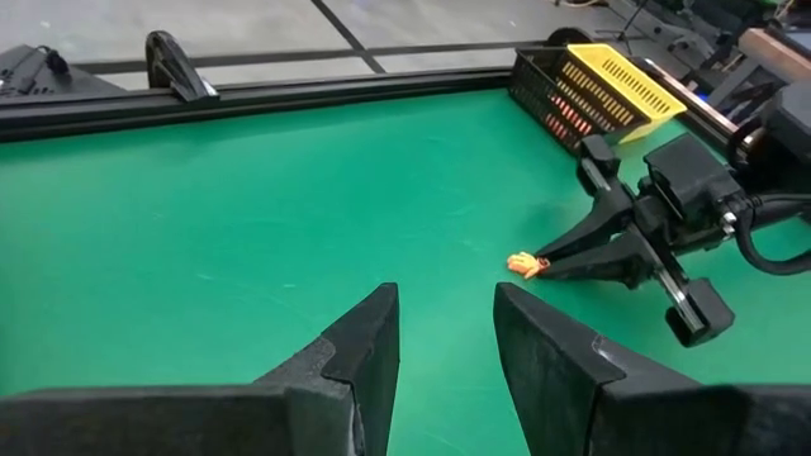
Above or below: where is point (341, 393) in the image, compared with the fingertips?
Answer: below
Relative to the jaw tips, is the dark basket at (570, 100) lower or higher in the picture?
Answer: higher
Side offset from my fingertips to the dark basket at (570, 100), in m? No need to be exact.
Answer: right 0.17 m
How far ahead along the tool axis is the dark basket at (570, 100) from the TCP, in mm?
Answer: 377 mm
